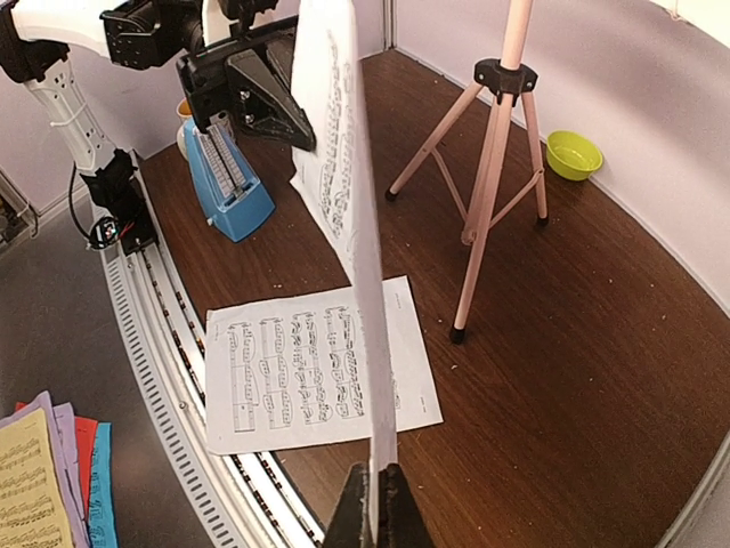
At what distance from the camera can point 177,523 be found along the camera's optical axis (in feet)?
1.217

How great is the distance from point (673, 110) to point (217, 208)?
29.30 inches

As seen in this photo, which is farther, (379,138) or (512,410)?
(379,138)

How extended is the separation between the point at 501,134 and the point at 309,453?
1.346 ft

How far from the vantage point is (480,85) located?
351 millimetres

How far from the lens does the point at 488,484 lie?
0.397m

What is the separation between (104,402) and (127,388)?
0.155 ft

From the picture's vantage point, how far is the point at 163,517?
0.373 m

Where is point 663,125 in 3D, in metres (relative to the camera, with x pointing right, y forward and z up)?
(0.485, 0.482, 0.243)

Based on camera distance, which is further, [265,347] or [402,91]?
[402,91]

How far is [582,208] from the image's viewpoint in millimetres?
612

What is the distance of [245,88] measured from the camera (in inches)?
8.58

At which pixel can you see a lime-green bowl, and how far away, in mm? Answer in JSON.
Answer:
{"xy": [573, 154], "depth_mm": 654}

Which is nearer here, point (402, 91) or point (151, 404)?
point (151, 404)

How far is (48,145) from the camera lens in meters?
0.588

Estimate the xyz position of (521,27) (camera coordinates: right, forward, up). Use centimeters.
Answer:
(13.0, 27.0, 20.9)

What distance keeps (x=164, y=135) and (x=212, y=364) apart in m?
0.598

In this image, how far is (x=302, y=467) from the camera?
16.44 inches

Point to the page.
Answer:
[342,148]
